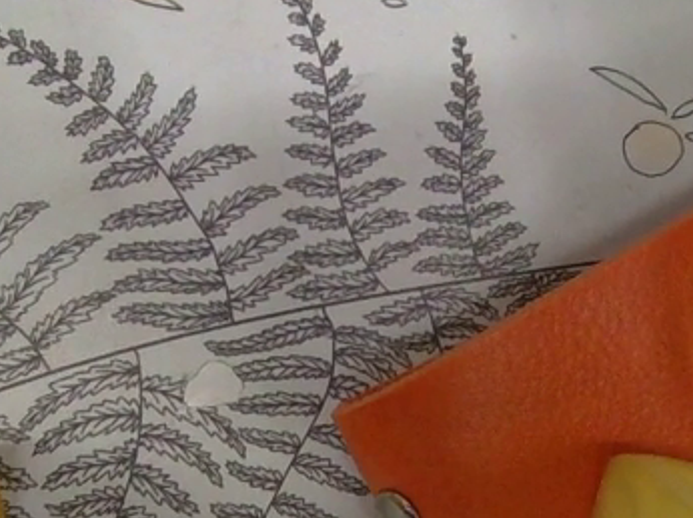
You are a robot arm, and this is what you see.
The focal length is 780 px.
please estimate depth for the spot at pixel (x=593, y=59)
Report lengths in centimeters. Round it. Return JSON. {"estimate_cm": 11}
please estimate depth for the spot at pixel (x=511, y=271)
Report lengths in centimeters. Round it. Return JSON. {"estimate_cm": 11}
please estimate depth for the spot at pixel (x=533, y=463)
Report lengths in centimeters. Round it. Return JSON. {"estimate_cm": 9}
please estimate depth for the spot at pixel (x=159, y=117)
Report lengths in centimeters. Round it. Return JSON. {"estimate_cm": 10}
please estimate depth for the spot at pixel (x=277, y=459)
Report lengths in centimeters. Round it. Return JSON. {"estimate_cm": 10}
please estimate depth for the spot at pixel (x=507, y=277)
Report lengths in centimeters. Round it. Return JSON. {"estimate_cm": 11}
